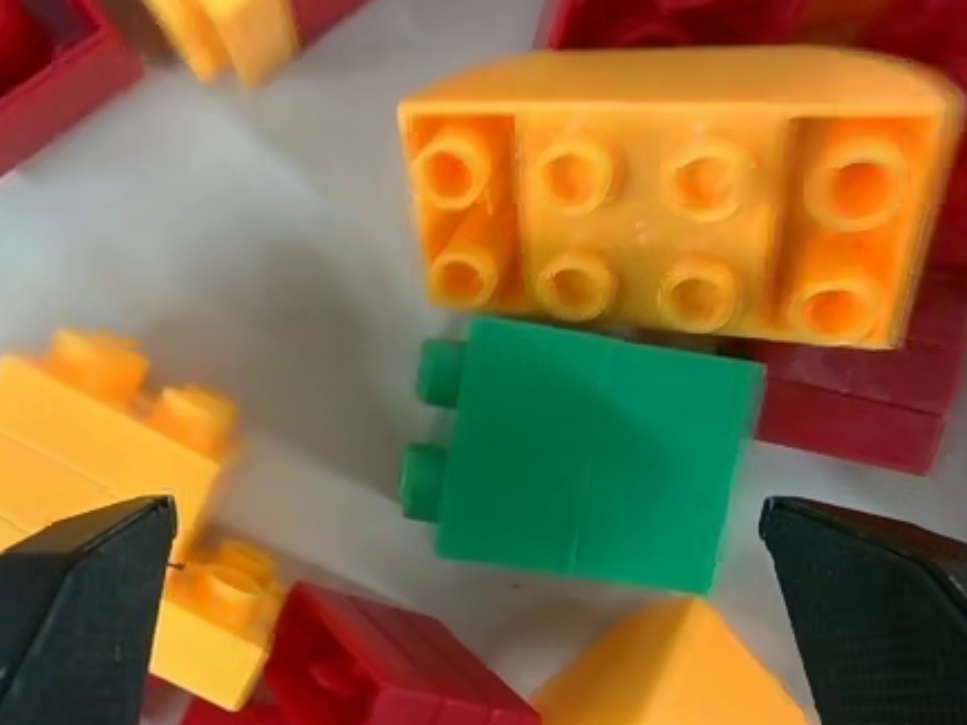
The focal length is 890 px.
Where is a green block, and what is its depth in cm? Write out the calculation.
Position in the image: (585, 464)
Opposite edges: (451, 435), (732, 479)
Size in pixels = √((732 - 451)² + (479 - 435)²) = 284 px
Physical size ≈ 3.6 cm
Depth = focal length × physical size / size in pixels = 890 × 3.6 / 284 = 11.3 cm
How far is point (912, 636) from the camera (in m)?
0.075
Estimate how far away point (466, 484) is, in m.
0.116
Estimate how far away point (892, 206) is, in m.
0.095
